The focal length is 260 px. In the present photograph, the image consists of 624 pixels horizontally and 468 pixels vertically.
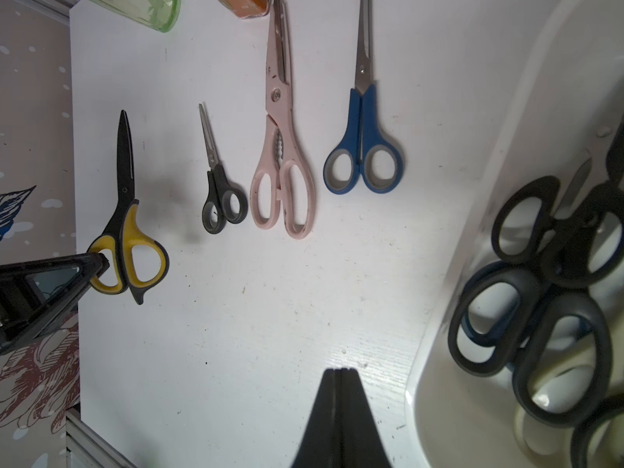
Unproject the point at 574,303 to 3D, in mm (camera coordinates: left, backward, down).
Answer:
(-134, -121, 33)

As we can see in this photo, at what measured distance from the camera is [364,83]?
0.203m

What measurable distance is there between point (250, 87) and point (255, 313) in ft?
0.710

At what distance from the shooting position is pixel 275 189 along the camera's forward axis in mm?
252

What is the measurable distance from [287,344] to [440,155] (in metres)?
0.206

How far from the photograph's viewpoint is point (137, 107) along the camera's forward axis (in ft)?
1.271

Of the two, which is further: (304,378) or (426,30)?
(304,378)

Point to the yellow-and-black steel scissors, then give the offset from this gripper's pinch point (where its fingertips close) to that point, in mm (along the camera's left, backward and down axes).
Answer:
(126, 226), offset (183, -169, -56)

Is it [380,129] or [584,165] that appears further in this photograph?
[380,129]

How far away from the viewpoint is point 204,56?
309 mm

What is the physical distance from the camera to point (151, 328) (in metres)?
0.385

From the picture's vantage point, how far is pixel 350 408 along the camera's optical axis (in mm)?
72

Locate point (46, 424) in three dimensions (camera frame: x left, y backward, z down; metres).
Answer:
(0.488, -0.536, 0.329)

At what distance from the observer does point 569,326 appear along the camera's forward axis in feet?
0.457

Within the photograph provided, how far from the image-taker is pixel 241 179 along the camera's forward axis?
283 mm

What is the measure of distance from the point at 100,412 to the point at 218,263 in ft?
1.283

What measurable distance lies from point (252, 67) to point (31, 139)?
49.6 cm
